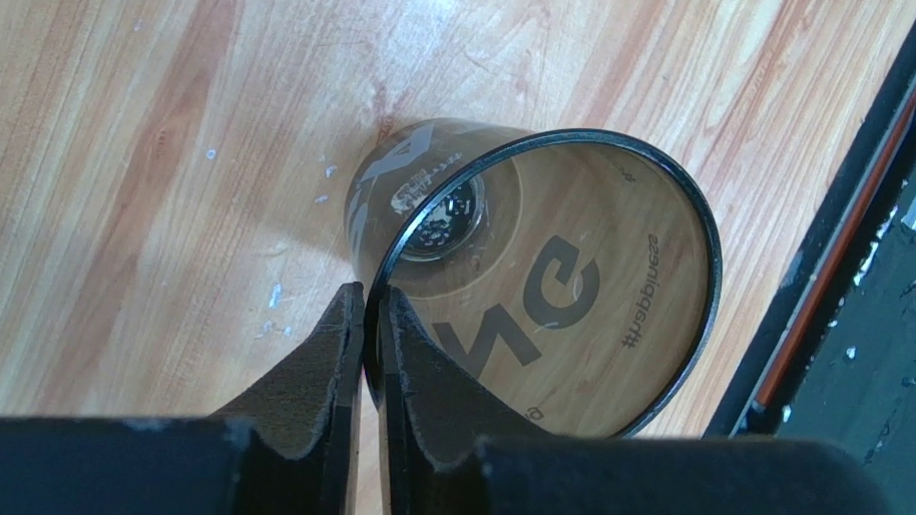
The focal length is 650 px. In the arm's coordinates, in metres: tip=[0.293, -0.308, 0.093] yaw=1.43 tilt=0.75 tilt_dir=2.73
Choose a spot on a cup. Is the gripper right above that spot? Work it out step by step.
Cup: at (567, 295)
Spot straight below the gripper: (314, 240)
Error right in the image ≈ 0.061 m
Error up in the image ≈ -0.005 m
Image right, in the arm's axes = (cos(yaw), sin(yaw)) = (cos(1.43), sin(1.43)) = (0.140, 0.990)
Image up, in the arm's axes = (-sin(yaw), cos(yaw)) = (-0.990, 0.140)
Move = error right × image right + error up × image up = 0.061 × (0.140, 0.990) + (-0.005) × (-0.990, 0.140) = (0.013, 0.060) m
New position = tip + move = (0.293, -0.308) + (0.013, 0.060) = (0.306, -0.248) m
Distance to move = √(0.013² + 0.060²) = 0.061 m
Lined up (within 0.02 m)? 0.061 ≥ 0.02, so no
